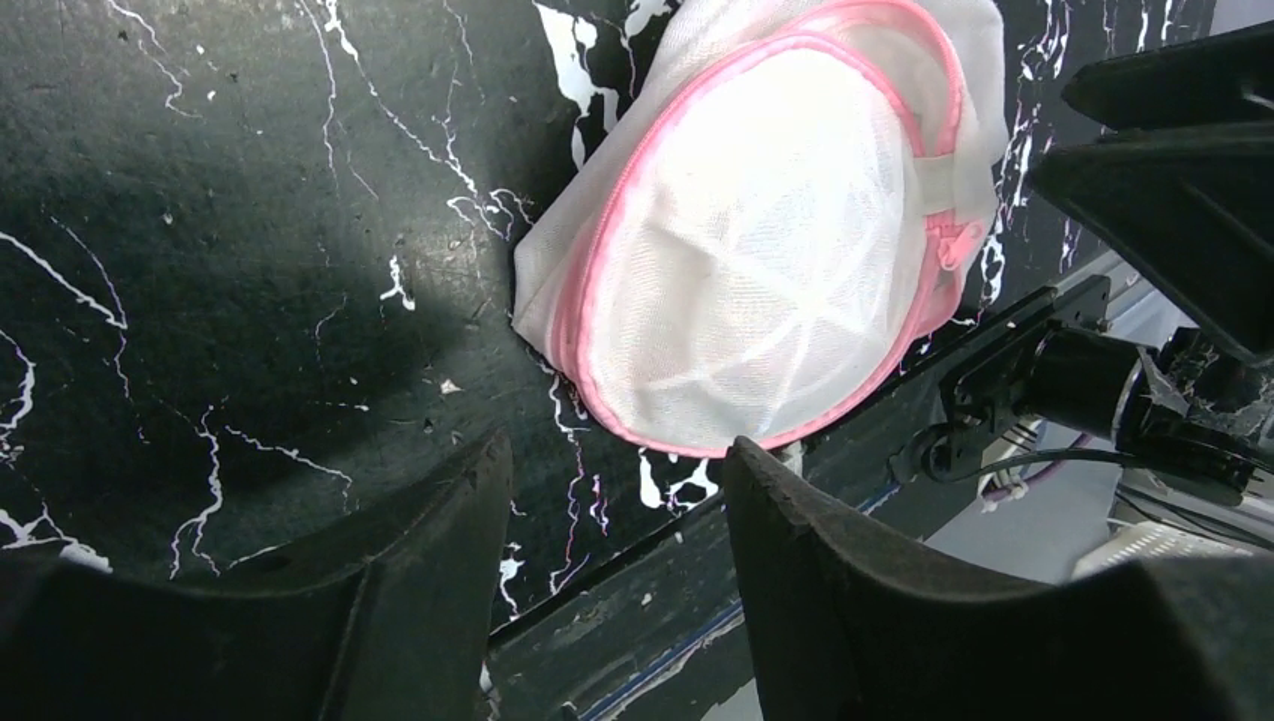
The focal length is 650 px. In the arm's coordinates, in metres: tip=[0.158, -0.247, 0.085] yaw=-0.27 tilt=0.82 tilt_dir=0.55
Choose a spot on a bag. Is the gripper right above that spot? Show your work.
Bag: pixel (745, 256)
Where the gripper would land: (485, 367)
Error right in the image ≈ 0.061 m
Error up in the image ≈ 0.035 m
Image right, in the arm's axes = (cos(yaw), sin(yaw)) = (cos(-0.27), sin(-0.27)) = (0.964, -0.267)
Image up, in the arm's axes = (-sin(yaw), cos(yaw)) = (0.267, 0.964)
Move = error right · image right + error up · image up = 0.061 · (0.964, -0.267) + 0.035 · (0.267, 0.964) = (0.068, 0.017) m
New position = tip + move = (0.158, -0.247) + (0.068, 0.017) = (0.226, -0.230) m
Length of the move = √(0.068² + 0.017²) = 0.070 m
Lined up (within 0.02 m)? 0.070 ≥ 0.02, so no
